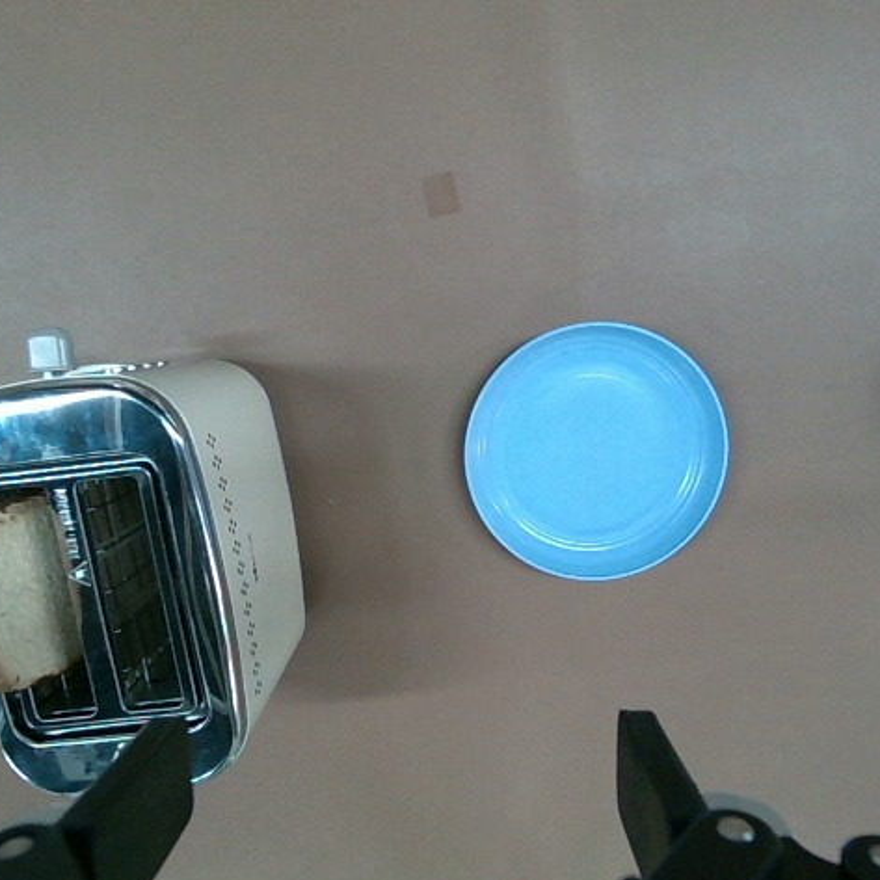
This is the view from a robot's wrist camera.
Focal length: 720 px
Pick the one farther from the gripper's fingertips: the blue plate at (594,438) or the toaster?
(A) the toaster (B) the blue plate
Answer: B
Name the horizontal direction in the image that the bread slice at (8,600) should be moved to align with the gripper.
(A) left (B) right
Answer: B
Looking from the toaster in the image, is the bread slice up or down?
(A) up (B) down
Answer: B
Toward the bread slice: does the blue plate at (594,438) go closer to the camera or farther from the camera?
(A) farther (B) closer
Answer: B
